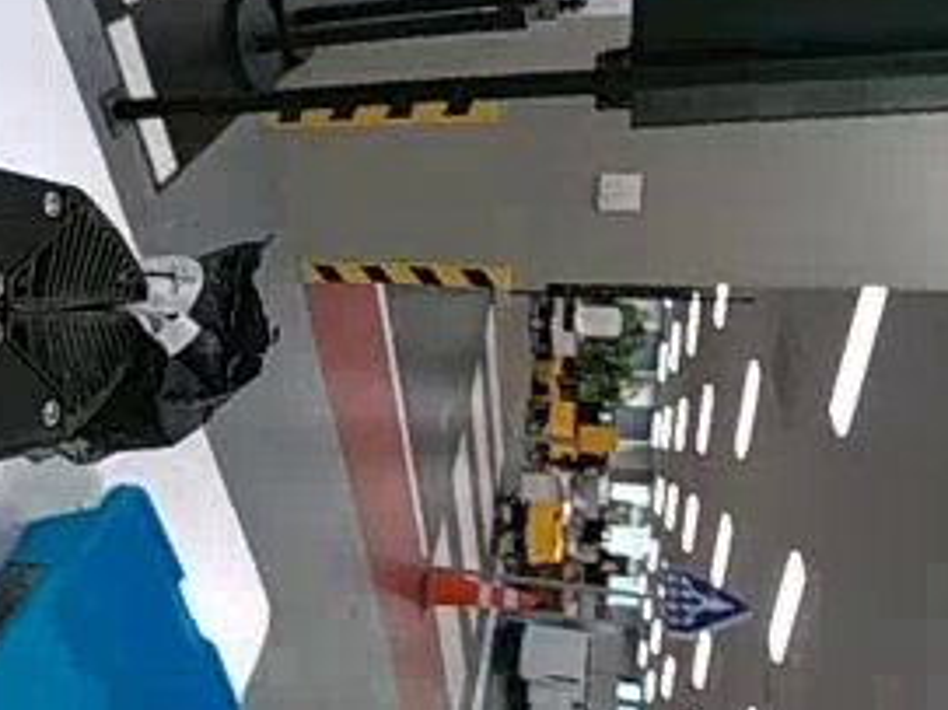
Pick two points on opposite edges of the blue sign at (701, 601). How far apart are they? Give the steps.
Actual size ≈ 41.9 cm
Opposite edges: (662, 601), (739, 601)
Apparent size = 739 − 662 = 77 px
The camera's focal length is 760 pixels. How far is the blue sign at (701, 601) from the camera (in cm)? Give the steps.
Distance from the camera = focal length × actual size / apparent size = 760 × 41.9 / 77 = 413.6 cm
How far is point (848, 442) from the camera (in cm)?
463.8
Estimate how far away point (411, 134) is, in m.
2.455
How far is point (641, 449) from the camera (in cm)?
1029.6
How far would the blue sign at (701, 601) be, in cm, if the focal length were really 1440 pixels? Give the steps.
Distance from the camera = focal length × actual size / apparent size = 1440 × 41.9 / 77 = 783.6 cm
